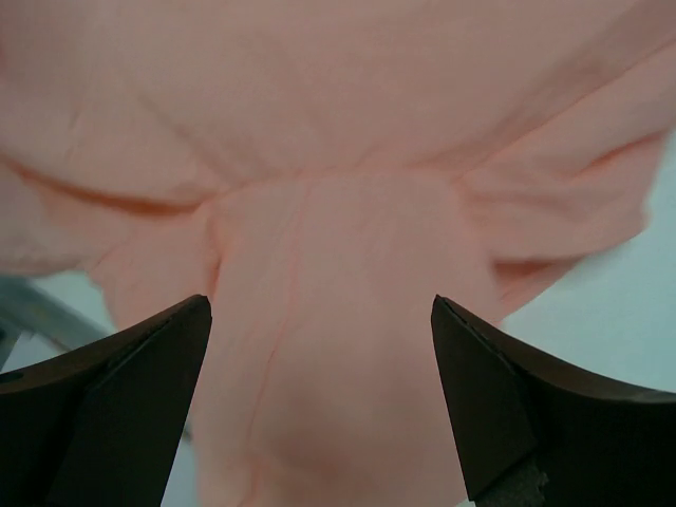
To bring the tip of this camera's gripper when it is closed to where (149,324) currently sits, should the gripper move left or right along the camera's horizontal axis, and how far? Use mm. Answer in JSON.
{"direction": "left", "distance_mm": 44}

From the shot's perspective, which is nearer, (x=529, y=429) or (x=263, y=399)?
(x=529, y=429)

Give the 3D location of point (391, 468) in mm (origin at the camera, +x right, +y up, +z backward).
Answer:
(41, -161, -317)

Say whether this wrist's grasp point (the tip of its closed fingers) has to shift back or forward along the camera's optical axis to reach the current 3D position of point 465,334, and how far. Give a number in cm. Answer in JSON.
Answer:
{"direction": "back", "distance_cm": 3.6}

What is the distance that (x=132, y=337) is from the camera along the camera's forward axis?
3.97 inches

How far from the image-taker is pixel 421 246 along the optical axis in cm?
34.2

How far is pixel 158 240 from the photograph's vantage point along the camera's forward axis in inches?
15.21

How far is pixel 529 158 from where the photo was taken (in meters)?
0.331

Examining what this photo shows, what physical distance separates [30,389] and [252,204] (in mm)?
312

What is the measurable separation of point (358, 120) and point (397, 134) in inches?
1.39

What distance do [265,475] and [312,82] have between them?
33.3cm

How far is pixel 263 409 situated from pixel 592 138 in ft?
1.115

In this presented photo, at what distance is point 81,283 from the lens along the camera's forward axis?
0.399 meters

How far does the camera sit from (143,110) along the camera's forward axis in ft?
1.190

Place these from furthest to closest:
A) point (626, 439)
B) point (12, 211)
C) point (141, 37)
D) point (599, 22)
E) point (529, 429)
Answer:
1. point (12, 211)
2. point (141, 37)
3. point (599, 22)
4. point (529, 429)
5. point (626, 439)

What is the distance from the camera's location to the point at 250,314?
1.158 ft

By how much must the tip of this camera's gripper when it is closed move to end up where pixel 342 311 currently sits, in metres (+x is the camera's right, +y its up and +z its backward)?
(0.010, -0.025, -0.189)

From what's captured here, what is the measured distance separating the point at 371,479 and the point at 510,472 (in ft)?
0.874

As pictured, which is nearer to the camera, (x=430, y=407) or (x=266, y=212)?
(x=430, y=407)

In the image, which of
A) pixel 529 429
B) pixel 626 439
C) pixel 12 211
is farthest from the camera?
pixel 12 211

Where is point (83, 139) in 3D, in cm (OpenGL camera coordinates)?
(-23.1, 10.9, -37.2)

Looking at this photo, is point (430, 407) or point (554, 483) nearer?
point (554, 483)

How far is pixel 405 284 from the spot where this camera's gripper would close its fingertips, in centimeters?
20.0

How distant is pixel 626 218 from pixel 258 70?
12.55 inches

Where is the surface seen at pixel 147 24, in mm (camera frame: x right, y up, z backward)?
(-165, 203, -353)

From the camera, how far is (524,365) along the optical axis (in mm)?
86

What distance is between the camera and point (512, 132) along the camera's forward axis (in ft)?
1.098
